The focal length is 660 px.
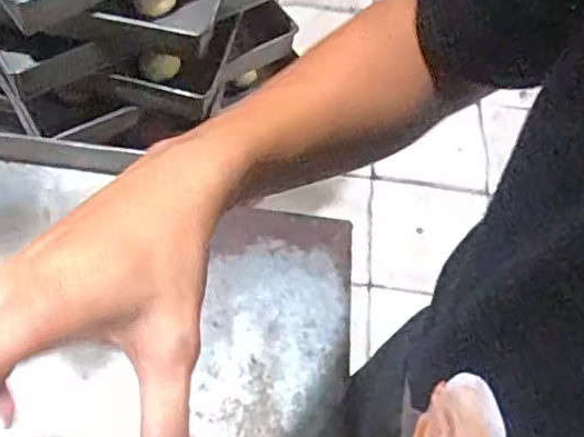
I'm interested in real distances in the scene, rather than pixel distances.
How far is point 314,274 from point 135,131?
0.349 metres

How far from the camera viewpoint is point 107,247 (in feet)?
0.893

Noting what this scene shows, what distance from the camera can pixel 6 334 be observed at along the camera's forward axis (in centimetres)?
24.6

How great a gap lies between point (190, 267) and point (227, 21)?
2.304 feet

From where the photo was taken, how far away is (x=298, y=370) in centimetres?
74.5

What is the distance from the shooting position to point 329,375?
748 millimetres

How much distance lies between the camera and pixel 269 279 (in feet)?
2.578

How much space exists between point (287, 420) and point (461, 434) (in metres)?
0.368

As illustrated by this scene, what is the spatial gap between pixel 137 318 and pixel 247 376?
47.6 centimetres

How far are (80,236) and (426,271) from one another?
151.6cm

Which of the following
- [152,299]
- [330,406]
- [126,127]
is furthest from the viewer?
[126,127]

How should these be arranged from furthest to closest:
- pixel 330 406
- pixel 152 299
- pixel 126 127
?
pixel 126 127 > pixel 330 406 > pixel 152 299

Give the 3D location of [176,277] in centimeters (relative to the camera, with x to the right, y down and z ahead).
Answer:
(-5.1, 2.5, 28.3)

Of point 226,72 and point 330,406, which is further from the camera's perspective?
point 226,72

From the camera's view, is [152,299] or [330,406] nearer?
[152,299]

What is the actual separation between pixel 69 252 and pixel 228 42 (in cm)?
73.2

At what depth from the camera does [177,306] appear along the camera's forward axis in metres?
0.280

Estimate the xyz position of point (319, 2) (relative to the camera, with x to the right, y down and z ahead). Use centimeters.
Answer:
(7.6, -65.5, 198.9)

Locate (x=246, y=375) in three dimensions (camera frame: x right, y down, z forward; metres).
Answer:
(-0.054, 0.170, 0.731)

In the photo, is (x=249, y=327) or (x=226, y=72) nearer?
(x=249, y=327)

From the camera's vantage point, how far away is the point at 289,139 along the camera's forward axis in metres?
0.350

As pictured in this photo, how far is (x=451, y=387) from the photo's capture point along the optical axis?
15.26 inches

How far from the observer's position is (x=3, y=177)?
79.1 cm
